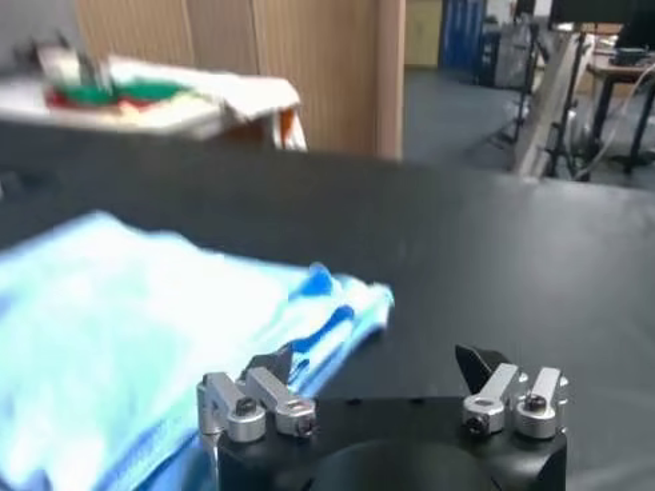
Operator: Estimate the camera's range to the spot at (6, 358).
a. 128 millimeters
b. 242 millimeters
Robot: b.
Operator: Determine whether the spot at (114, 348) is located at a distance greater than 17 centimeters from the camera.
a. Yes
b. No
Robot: a.
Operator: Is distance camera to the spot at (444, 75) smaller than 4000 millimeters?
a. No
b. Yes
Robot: a.
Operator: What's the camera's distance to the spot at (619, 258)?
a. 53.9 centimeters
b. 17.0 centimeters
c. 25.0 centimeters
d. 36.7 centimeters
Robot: d.
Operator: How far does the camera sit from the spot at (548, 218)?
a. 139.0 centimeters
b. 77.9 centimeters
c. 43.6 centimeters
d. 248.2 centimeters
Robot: c.
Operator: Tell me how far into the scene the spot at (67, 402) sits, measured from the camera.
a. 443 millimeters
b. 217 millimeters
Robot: b.
